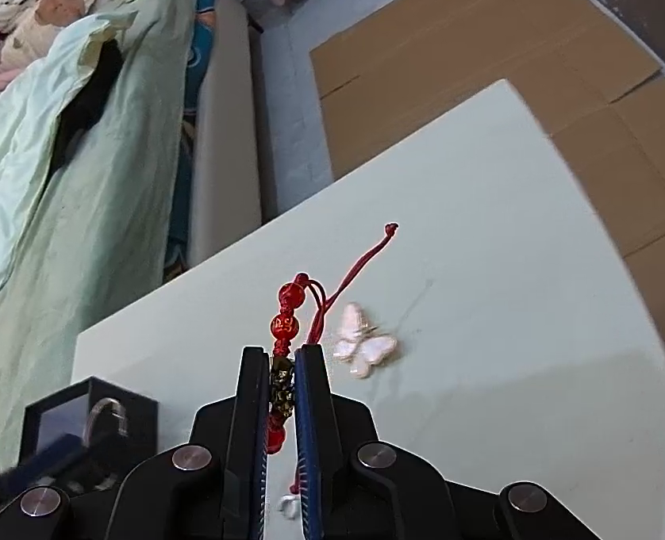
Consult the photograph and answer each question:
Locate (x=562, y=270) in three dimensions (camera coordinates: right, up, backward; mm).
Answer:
(106, -1, -208)

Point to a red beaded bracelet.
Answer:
(286, 327)

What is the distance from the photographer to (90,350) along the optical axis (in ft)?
1.362

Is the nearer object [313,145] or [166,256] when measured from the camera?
[166,256]

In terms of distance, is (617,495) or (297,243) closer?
(617,495)

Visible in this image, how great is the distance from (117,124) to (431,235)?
61.0cm

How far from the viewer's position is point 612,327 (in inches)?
7.21

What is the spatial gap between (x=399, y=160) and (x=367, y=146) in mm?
725

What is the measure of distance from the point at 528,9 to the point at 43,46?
1682mm

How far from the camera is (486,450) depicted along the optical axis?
0.195 m

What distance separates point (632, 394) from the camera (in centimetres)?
16.6

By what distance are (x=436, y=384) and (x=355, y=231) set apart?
0.365ft

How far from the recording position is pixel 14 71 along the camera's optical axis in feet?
4.944

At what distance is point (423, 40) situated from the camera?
1.043m

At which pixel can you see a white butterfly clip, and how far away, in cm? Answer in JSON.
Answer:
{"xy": [364, 346], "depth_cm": 25.1}

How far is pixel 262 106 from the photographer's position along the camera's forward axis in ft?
4.315

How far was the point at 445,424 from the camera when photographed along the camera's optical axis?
21.2cm

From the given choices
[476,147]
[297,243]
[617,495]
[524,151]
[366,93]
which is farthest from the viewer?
[366,93]

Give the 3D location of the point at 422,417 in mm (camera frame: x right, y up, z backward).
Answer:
(43, -69, -221)
